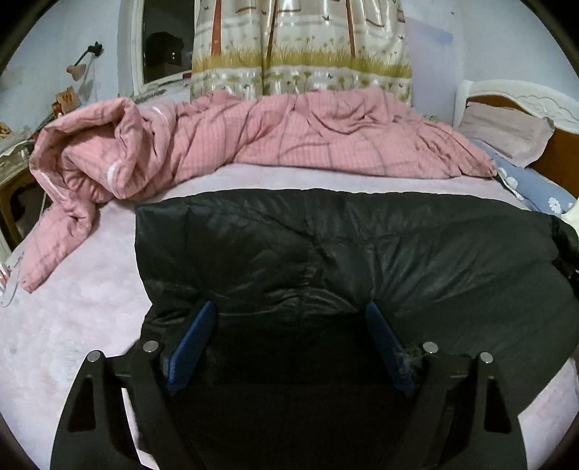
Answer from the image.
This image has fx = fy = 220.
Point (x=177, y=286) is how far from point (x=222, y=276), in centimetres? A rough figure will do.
3
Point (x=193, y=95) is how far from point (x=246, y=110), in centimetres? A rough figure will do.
65
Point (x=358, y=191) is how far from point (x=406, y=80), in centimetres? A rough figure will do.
111
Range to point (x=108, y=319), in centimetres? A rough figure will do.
17
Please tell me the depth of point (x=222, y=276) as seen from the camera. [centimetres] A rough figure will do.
12
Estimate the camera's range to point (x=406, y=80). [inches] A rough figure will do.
35
